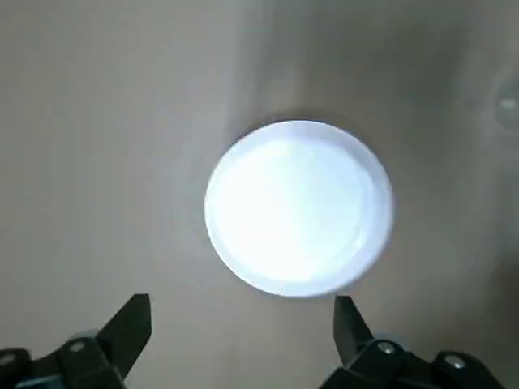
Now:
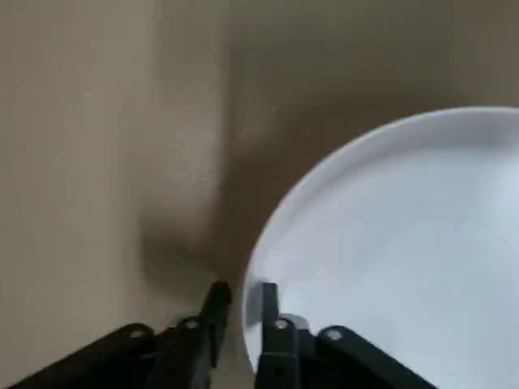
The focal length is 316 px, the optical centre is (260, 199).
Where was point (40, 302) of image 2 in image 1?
[100, 201]
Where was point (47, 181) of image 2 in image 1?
[106, 142]
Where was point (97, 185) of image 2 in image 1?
[129, 145]
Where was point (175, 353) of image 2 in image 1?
on the gripper
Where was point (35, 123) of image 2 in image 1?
[102, 115]
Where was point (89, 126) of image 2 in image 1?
[127, 117]
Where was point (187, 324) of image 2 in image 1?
on the gripper
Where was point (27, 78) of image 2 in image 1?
[100, 95]
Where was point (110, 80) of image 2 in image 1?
[137, 97]
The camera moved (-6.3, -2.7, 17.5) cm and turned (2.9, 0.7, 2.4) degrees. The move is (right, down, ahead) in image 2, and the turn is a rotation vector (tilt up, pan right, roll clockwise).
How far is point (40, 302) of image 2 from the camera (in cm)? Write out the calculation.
Same point in image 1: (100, 201)
Lens distortion: small
Without the rotation = (100, 201) rotated by (-2.9, -0.7, -2.4) degrees = (95, 224)
Parallax in y = 224 - 302 = -78 px
Pixels from centre = 224 - 199 = 25 px
Depth = (focal length * move down - pixels from centre * move ahead) / parallax = (316 * (-2.7) - 25 * 17.5) / (-78) = (-853.2 - 437.5) / (-78) = -1290.7 / (-78) = 16.5 cm
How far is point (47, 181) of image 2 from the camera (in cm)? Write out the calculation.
Same point in image 1: (106, 142)
Lens distortion: small
Without the rotation = (106, 142) rotated by (-2.9, -0.7, -2.4) degrees = (100, 165)
Parallax in x = 100 - 47 = 53 px
Pixels from centre = 100 - 260 = -160 px
Depth = (focal length * move right - pixels from centre * move ahead) / parallax = (316 * (-6.3) - (-160) * 17.5) / 53 = (-1990.8 - (-2800)) / 53 = 809.2 / 53 = 15.3 cm
